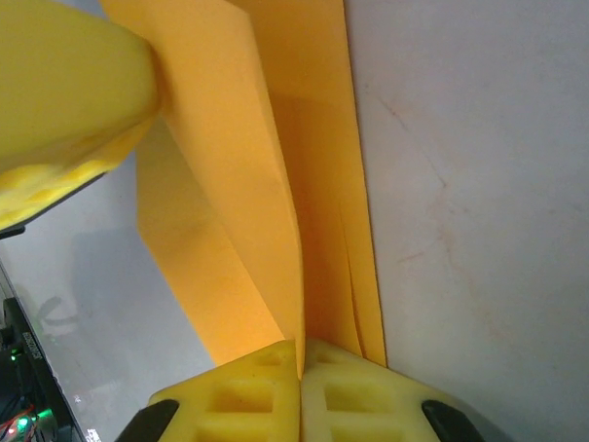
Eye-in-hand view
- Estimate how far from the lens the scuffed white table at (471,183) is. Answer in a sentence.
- From the viewpoint of this photo, the scuffed white table at (471,183) is 64 mm away.
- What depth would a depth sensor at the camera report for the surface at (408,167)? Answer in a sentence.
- The surface at (408,167) has a depth from the camera of 72 mm.
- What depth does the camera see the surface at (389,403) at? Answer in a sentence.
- From the viewpoint of this photo, the surface at (389,403) is 66 mm away.
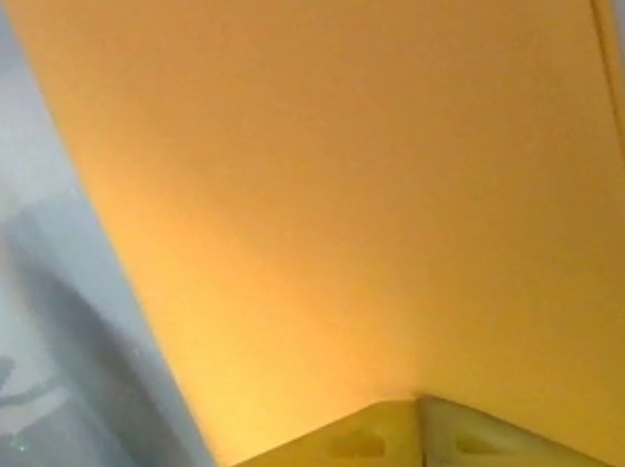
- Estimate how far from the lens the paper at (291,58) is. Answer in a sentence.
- From the viewpoint of this photo, the paper at (291,58) is 81 mm away.
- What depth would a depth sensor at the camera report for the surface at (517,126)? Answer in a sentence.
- The surface at (517,126) has a depth from the camera of 63 mm.
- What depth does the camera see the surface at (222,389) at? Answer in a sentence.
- From the viewpoint of this photo, the surface at (222,389) is 136 mm away.
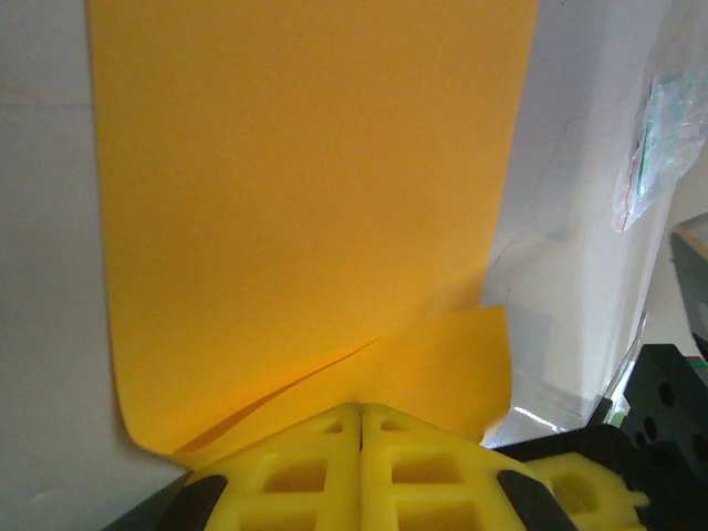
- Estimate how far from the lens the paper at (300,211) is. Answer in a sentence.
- From the viewpoint of this photo, the paper at (300,211) is 70 mm away.
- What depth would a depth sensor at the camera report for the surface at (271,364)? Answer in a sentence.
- The surface at (271,364) has a depth from the camera of 74 mm.
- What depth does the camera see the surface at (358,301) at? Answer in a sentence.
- From the viewpoint of this photo, the surface at (358,301) is 87 mm away.
